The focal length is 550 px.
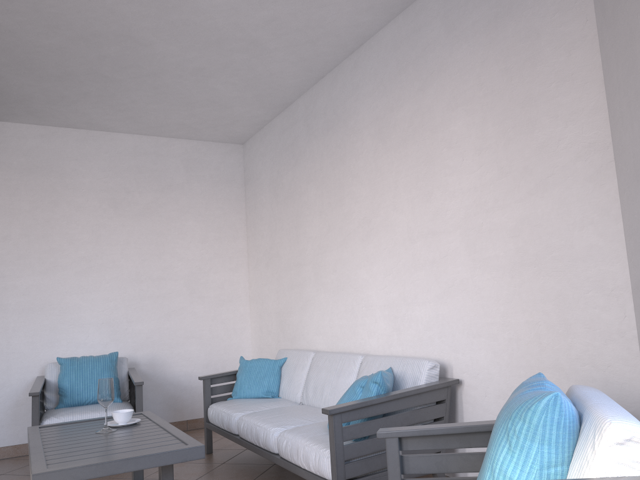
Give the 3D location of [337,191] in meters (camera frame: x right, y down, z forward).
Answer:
(0.13, -0.37, 4.21)

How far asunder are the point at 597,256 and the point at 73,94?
13.1 ft

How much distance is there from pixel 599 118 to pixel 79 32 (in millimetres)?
3065

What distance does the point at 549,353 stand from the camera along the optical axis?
2.51 m

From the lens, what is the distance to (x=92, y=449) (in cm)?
263

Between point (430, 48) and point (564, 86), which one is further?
point (430, 48)

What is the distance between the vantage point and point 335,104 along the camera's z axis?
425 centimetres

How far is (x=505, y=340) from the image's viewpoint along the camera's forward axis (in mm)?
2736

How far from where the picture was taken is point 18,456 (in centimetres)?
464

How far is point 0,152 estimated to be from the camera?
490cm

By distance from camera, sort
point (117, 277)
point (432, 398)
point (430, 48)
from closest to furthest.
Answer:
point (432, 398) → point (430, 48) → point (117, 277)

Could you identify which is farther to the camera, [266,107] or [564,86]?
[266,107]

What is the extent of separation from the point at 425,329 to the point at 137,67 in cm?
276

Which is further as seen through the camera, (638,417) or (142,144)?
(142,144)

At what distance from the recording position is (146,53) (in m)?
3.85

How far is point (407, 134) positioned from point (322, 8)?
935 millimetres

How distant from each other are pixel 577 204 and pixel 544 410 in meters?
1.29

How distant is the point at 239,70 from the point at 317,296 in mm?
1857

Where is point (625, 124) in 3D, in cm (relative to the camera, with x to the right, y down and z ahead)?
(112, -42, 203)

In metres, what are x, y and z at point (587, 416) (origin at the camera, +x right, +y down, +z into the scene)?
(0.69, 0.45, 1.42)

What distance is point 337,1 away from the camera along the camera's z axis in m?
3.35

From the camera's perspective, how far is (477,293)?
9.54 ft

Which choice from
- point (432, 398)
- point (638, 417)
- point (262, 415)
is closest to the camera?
point (638, 417)
